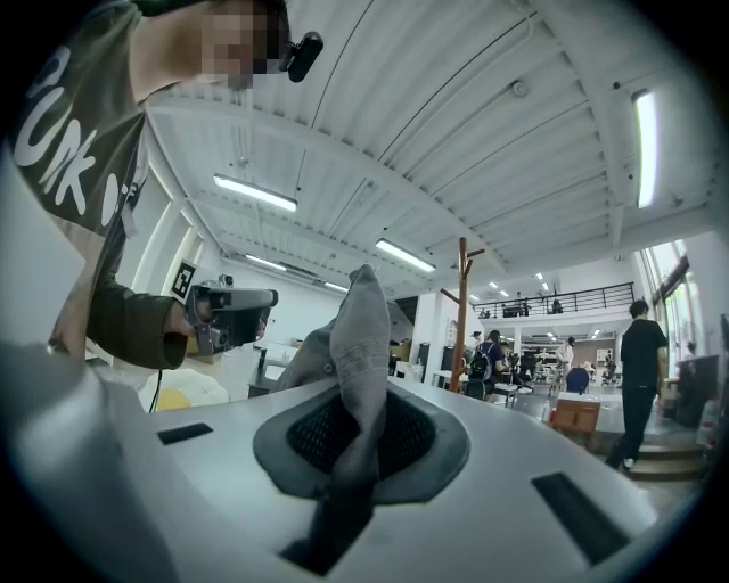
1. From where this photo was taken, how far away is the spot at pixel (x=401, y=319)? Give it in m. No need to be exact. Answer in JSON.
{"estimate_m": 5.5}
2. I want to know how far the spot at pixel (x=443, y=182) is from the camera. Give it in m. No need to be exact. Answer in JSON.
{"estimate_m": 1.6}
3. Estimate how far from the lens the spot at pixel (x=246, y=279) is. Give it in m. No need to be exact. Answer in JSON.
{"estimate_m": 4.7}
